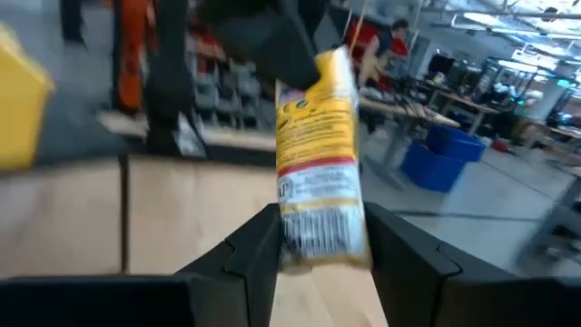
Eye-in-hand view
1. From where this photo was taken, how far away is the surface at (332, 159)?
A: 5.5 inches
B: 3.7 inches
B
2. From where this photo was taken, how far away is the surface at (60, 249)?
A: 11.1 inches
B: 5.7 inches
A
3. From where this photo was taken, how far away is the surface at (323, 312)?
A: 18.7 inches
B: 12.2 inches
C: 8.0 inches
B
4. From where this photo was taken, how far away is the surface at (158, 78)?
A: 19.4 inches
B: 9.1 inches
A
5. From where this photo was taken, how far away is the surface at (199, 220)?
A: 39.7 inches
B: 24.1 inches
C: 14.7 inches
C
6. From where this photo was taken, how far away is the surface at (47, 199)?
A: 23.7 inches
B: 12.9 inches
B
7. What's the depth of the surface at (340, 269) in this frame?
A: 14.7 inches
B: 23.8 inches
A
